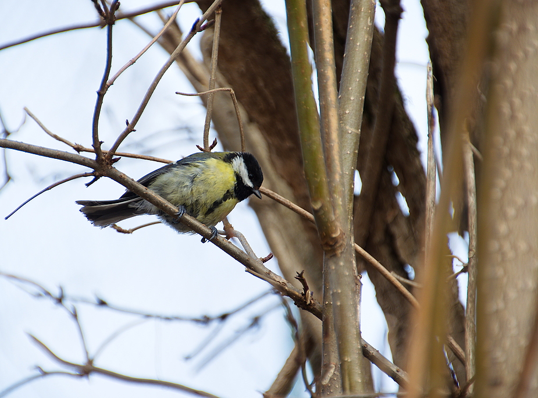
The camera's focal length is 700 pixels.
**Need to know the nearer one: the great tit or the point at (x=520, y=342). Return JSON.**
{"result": "point at (x=520, y=342)"}

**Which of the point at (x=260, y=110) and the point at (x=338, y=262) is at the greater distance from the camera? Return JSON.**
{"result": "point at (x=260, y=110)"}

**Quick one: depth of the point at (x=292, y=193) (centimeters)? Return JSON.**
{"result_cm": 54.5}

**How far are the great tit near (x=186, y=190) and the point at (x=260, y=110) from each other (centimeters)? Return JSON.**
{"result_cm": 10.2}

